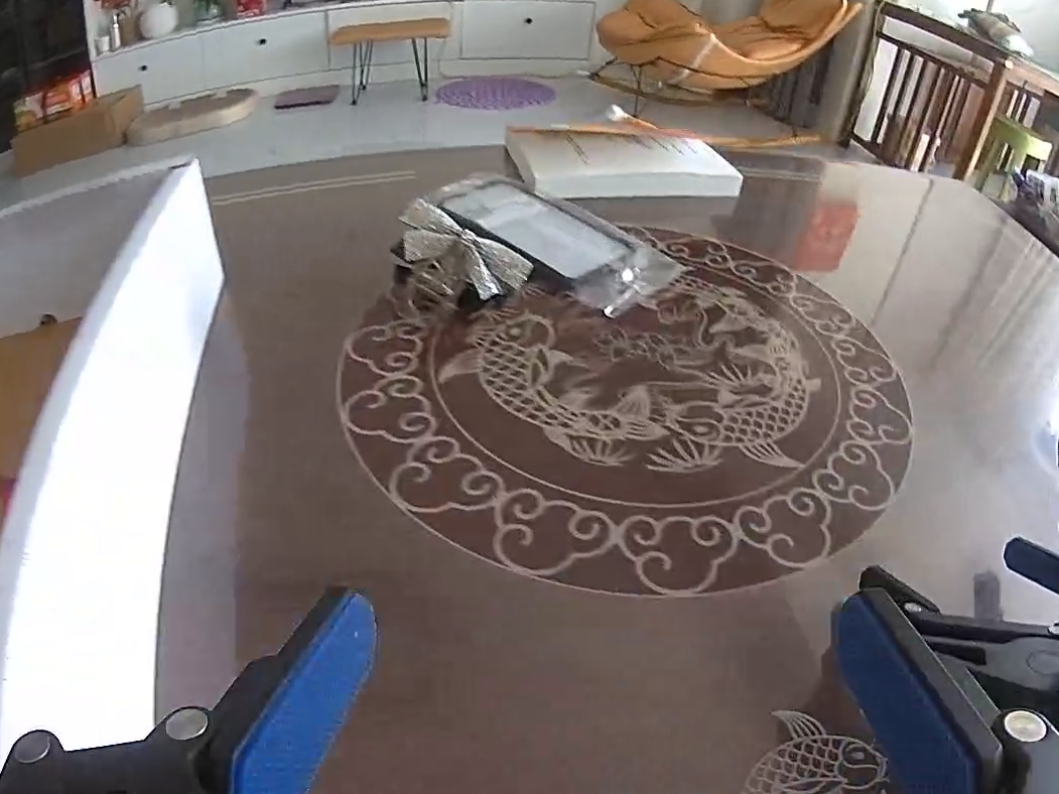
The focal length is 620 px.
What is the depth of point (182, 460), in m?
0.279
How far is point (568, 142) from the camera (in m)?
0.562
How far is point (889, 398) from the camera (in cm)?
38.3
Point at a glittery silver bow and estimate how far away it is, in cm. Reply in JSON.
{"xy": [455, 260], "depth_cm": 35.9}
